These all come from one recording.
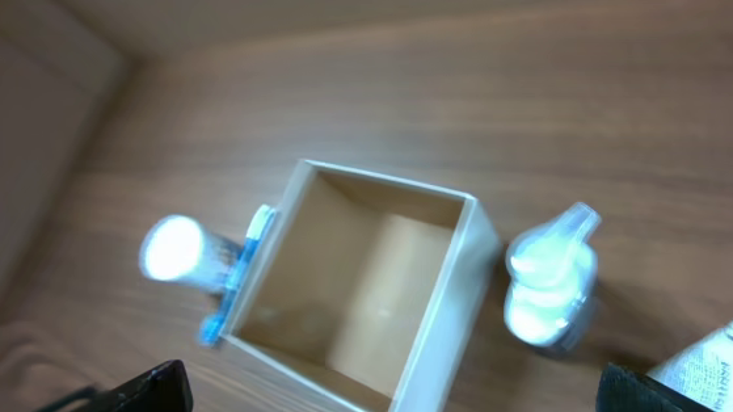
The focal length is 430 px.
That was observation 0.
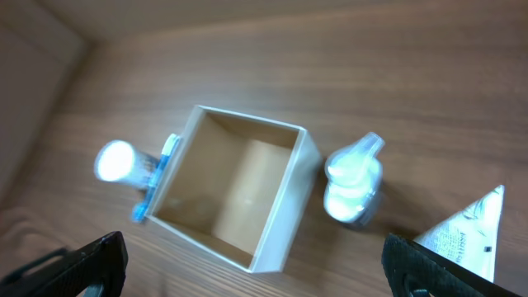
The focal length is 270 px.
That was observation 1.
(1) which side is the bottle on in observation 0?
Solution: Right.
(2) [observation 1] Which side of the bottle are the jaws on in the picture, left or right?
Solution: Left.
